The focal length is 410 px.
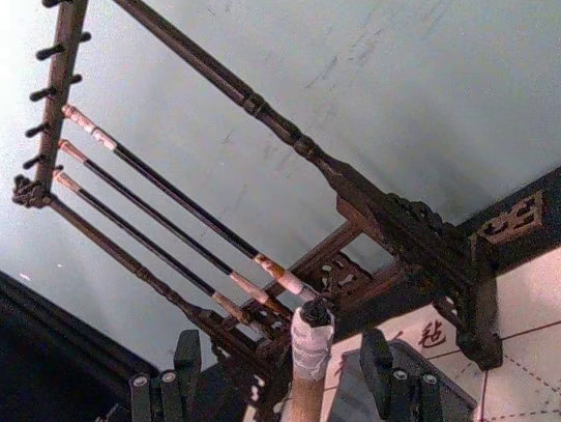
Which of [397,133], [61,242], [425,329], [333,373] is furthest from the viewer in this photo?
[61,242]

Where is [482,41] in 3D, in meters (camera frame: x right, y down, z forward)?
(0.138, -0.116, 0.283)

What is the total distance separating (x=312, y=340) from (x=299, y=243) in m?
0.352

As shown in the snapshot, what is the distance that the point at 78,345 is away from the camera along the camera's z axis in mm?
925

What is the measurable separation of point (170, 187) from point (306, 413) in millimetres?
196

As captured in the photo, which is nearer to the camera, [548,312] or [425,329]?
[548,312]

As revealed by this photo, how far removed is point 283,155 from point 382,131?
4.06 inches

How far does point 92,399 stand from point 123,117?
741mm

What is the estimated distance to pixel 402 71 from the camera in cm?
31.6

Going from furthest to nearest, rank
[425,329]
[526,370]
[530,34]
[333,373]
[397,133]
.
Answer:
1. [333,373]
2. [397,133]
3. [425,329]
4. [530,34]
5. [526,370]

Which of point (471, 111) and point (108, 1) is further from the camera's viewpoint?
point (108, 1)

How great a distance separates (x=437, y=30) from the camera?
28.9 cm

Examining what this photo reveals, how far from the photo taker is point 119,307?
81.7 centimetres

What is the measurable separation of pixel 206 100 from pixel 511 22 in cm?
26.0

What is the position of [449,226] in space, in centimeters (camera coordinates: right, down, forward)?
(12.2, 1.1, 29.9)

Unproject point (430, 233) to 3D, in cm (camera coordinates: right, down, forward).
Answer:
(9.9, 1.5, 27.3)

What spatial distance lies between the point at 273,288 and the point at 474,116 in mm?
209

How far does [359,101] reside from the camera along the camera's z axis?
0.344 m

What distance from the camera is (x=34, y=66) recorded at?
0.467 meters

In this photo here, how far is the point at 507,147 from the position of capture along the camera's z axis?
1.060 ft

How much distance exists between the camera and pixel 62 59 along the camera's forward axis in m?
0.284

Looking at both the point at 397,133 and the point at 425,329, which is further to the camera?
the point at 397,133

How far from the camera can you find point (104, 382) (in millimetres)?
920
